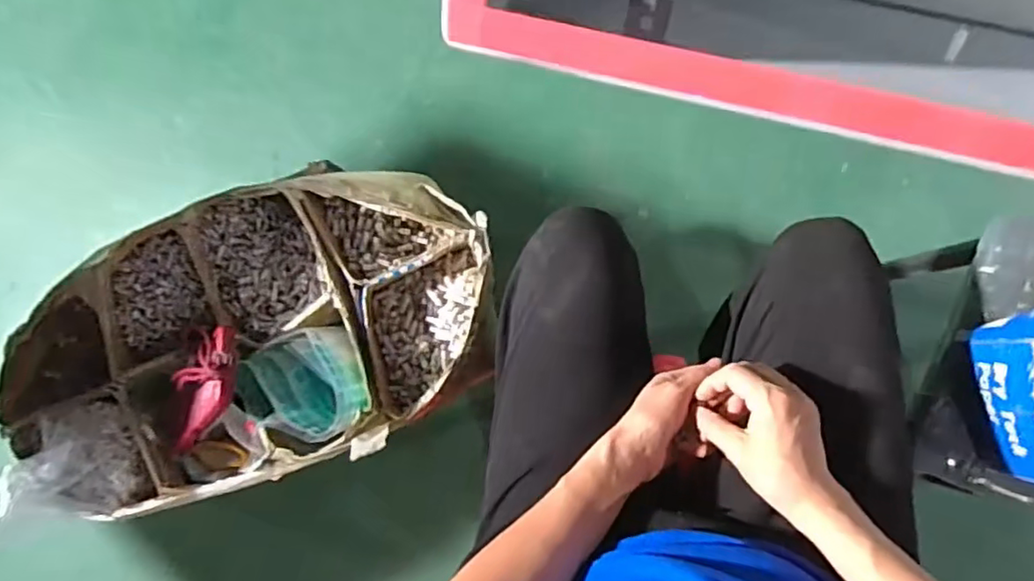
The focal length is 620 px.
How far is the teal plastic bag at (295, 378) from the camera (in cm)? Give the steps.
Endpoints: (236, 387), (368, 387)
Real size ≈ 12.9 cm
Size in the image = 368 - 236 = 132 px
Depth = focal length * real size / size in the image = 620 * 12.9 / 132 = 60.6 cm
